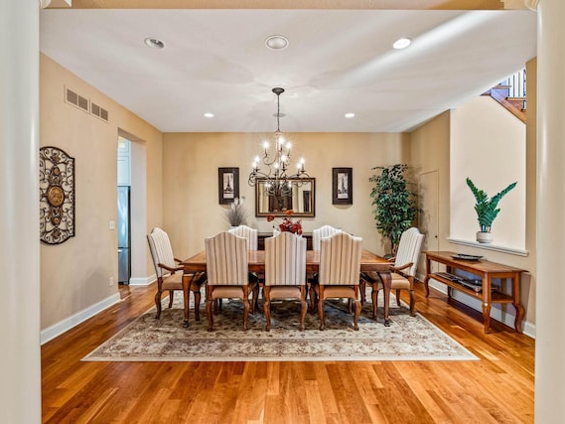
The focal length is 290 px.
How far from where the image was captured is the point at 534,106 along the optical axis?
2.89 m

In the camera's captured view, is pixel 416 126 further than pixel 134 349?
Yes

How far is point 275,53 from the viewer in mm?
2695

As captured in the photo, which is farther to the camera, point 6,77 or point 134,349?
point 134,349

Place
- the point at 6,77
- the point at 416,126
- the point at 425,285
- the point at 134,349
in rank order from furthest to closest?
the point at 416,126 → the point at 425,285 → the point at 134,349 → the point at 6,77

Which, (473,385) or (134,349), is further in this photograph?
(134,349)

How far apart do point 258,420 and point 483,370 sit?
1.82 metres

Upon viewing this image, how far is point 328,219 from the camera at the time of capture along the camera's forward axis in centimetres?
570

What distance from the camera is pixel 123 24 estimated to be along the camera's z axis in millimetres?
2282

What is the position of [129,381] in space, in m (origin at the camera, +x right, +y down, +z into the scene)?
(-1.15, 1.28, 2.16)

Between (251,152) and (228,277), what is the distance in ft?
10.6

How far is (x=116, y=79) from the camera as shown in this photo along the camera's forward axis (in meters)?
3.30

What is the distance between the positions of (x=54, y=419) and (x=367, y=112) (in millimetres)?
4750

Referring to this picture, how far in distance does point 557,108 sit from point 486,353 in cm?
235

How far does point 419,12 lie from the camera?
2.17 metres

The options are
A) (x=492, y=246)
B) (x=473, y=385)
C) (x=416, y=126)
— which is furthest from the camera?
(x=416, y=126)

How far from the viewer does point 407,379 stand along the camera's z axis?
218cm

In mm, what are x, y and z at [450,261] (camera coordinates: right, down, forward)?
(2066, 611, 3539)

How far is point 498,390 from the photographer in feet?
6.72

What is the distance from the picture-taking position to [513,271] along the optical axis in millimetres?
2952

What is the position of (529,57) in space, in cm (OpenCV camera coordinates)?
(241, -151, 280)

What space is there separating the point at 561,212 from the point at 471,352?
6.87 feet

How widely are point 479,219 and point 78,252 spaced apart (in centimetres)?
485
